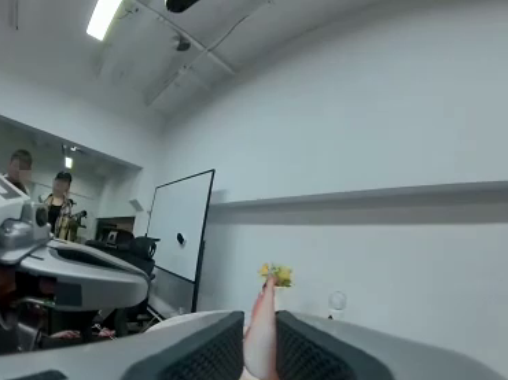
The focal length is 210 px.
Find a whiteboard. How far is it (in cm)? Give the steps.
Pixel: (179, 210)
Edge pixels: (169, 270), (185, 178)
Span in the image = √((185 - 169)² + (270 - 178)²) = 93 px
Actual span ≈ 90.2 cm
Distance from the camera = focal length × actual span / span in the image = 210 × 90.2 / 93 = 203.7 cm
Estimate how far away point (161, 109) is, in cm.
316.8
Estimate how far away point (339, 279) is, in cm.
114.9
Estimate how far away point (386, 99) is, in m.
1.05
